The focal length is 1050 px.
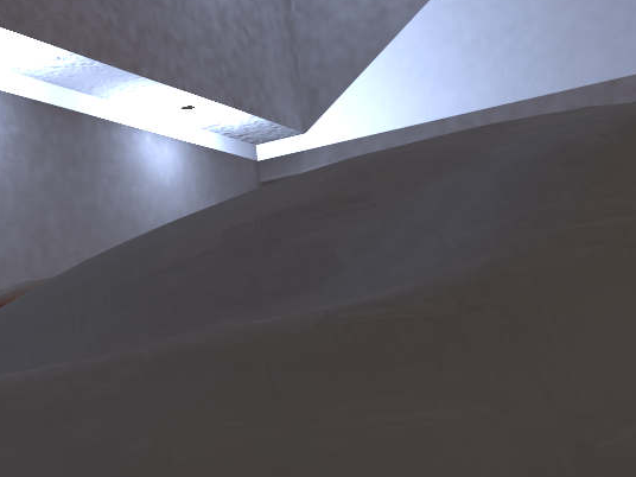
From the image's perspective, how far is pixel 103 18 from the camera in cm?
299

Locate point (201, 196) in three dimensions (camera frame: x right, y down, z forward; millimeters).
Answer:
(-410, -148, 3701)

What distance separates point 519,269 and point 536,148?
0.08m

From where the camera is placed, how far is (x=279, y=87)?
388 cm

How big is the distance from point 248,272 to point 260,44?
11.5 ft

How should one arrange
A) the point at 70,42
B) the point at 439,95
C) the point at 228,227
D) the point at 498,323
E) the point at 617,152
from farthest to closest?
the point at 439,95, the point at 70,42, the point at 228,227, the point at 617,152, the point at 498,323

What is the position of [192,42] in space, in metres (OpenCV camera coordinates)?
(-0.40, -0.64, 3.39)

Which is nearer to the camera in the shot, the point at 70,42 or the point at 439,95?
the point at 70,42

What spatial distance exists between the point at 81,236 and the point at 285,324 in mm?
2905

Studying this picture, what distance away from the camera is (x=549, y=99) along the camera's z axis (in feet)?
11.7

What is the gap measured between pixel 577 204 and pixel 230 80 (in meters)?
3.33

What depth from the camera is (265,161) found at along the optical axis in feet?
13.4

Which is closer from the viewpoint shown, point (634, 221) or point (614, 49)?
point (634, 221)

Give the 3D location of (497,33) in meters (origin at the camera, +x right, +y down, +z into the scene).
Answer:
(0.63, -0.72, 3.68)

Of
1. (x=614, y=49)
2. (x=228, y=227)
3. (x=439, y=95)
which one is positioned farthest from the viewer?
(x=439, y=95)

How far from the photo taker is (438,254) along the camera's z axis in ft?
1.03

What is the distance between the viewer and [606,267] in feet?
0.93

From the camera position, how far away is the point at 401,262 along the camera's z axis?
334 mm

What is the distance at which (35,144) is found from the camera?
117 inches

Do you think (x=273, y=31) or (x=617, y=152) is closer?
(x=617, y=152)

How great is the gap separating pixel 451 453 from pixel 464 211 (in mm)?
117

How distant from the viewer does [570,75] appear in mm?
3549

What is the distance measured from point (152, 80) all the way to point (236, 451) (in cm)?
300
